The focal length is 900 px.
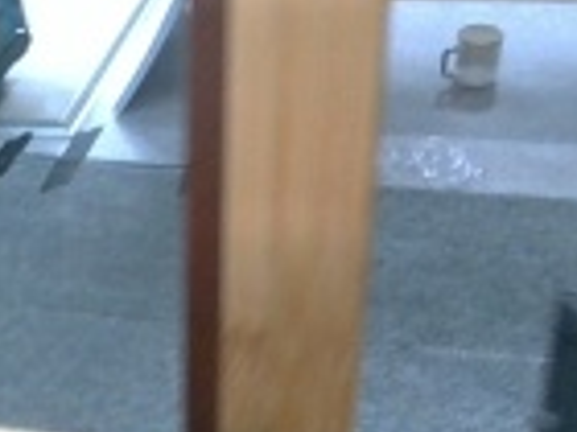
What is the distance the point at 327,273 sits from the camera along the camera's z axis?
10.4cm

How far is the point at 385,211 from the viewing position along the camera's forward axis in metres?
1.587

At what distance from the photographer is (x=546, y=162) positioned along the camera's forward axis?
1677 millimetres

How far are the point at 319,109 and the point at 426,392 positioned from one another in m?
1.204

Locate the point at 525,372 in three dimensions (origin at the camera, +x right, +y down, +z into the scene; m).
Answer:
(0.323, 0.220, 1.285)

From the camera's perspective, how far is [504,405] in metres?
1.240

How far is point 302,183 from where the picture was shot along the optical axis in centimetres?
10.0

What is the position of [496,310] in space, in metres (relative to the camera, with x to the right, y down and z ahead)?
(0.305, 0.144, 1.385)

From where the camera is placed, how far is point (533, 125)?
5.816 feet

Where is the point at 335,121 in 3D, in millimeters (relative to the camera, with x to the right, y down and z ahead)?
(5, -10, 99)

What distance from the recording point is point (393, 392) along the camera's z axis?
4.136 feet

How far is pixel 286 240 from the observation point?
103mm

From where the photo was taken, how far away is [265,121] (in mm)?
98

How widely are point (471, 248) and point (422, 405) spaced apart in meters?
0.348

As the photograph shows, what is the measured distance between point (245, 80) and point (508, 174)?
160.3 centimetres
